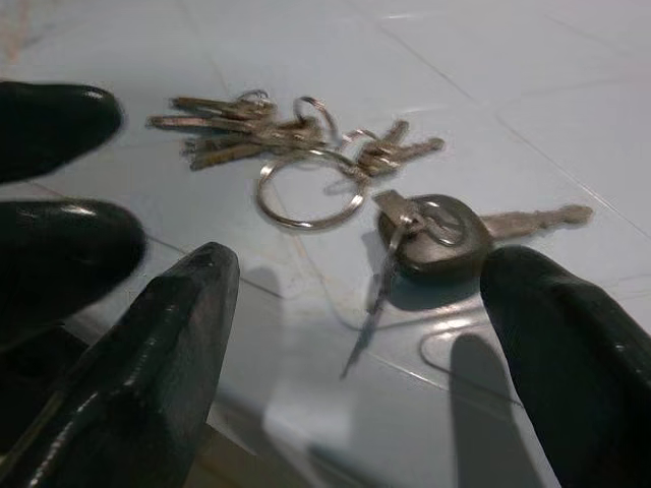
Would you say the surface at (610, 241) sits under 53 millimeters away from the camera?
Answer:
nope
Find the real distance, not the image one, between the surface at (376, 283) and the surface at (610, 241). Tell me briefly.
Answer:
I'd say 76 millimeters.
Report the depth value at the surface at (319, 426). Tell me briefly.
Answer:
It's 94 millimeters away.
How far from the camera would you say the surface at (67, 24) is? Tell me briefly.
Answer:
Its depth is about 246 millimeters.
Quick one: the surface at (516, 76) nearer the lens than the surface at (376, 283)?
Answer:
nope
